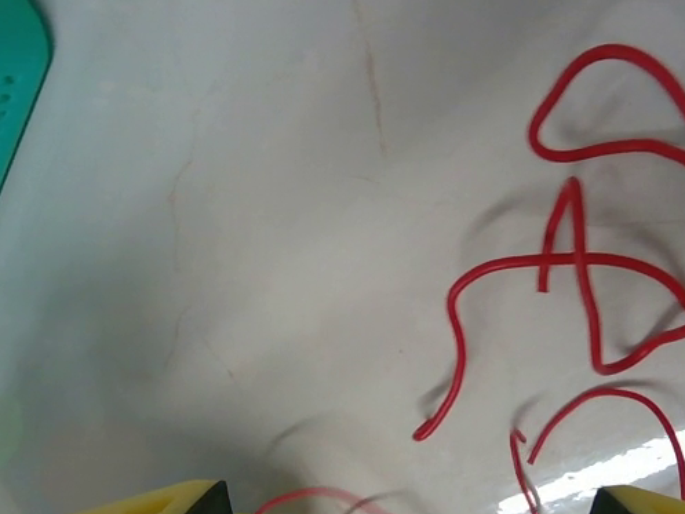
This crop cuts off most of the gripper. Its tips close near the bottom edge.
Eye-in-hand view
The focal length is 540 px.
* **fingertip approach distance the green basket near (x=6, y=35) (m):** 0.157
* **horizontal and vertical fingertip correction for the green basket near (x=6, y=35) (m; use signs: + is left and up):** (0.152, 0.075)
